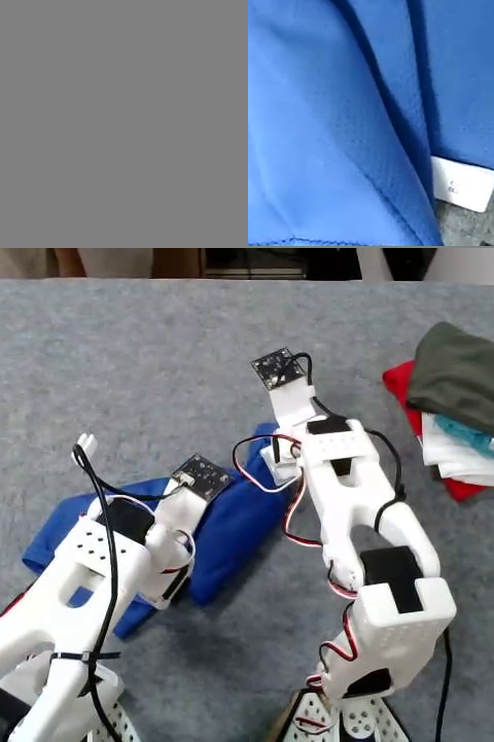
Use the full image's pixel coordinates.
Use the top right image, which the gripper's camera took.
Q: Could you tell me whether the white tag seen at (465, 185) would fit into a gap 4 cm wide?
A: Yes.
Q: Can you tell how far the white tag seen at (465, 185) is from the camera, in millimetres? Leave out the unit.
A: 138
